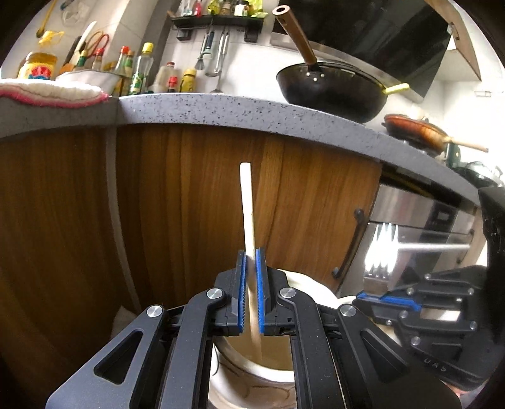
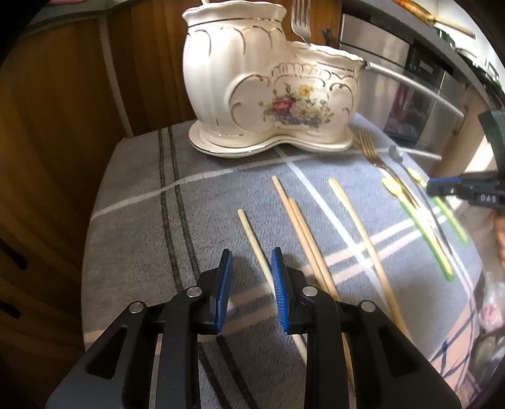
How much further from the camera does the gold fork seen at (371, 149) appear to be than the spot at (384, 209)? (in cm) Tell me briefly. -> Looks like 6.1 cm.
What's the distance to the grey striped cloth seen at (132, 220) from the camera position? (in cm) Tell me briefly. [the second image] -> Looks like 14.4 cm.
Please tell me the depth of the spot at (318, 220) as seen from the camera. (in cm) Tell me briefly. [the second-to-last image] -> Roughly 31.4 cm from the viewpoint.
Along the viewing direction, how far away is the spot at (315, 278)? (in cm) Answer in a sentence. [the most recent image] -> It's 12.1 cm away.
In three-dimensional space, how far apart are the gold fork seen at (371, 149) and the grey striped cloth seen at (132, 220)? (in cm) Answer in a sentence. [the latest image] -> They're about 29.0 cm apart.
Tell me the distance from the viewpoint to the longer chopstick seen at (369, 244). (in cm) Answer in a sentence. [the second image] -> That's 13.6 cm.
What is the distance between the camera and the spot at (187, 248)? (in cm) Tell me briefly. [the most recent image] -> Somewhere near 13.2 cm.
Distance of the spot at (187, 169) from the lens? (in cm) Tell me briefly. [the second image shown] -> About 18.3 cm.
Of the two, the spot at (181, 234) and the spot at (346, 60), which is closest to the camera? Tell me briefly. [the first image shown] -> the spot at (181, 234)
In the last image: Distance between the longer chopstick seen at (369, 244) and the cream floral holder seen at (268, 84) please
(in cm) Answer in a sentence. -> That's roughly 14.8 cm.
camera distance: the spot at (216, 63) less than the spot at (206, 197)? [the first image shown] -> nope
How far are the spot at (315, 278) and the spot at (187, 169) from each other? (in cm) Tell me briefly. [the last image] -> Best guess: 15.0 cm.
